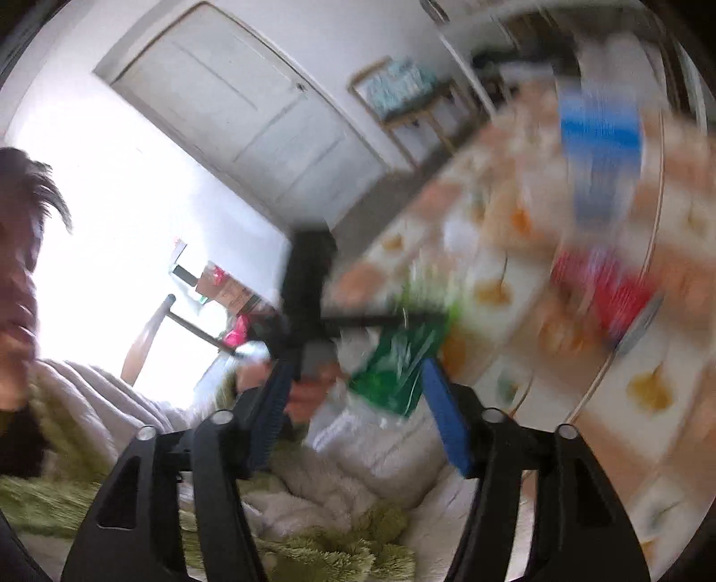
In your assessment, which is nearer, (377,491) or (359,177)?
(377,491)

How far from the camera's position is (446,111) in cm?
141.8

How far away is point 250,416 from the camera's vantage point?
3.09 inches

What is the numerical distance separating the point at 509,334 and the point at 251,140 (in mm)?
1807

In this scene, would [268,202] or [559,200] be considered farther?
[268,202]

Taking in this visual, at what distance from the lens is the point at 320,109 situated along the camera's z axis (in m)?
1.539

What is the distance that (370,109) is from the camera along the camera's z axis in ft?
4.324

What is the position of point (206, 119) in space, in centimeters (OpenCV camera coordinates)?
(-92.9, -110.5, 127.8)

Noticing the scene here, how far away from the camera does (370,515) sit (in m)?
0.241

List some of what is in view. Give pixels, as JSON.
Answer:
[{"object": "bottle", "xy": [601, 149]}]

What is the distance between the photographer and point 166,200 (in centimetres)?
127.9

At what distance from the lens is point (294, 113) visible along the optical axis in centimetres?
149.5

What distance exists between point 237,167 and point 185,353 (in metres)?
1.771

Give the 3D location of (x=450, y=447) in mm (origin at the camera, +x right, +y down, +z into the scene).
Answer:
(30, 48, 74)

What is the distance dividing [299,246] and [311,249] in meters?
0.011

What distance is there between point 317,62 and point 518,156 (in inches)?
64.02

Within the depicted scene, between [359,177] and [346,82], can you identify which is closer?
[346,82]

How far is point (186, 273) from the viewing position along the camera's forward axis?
2104 mm
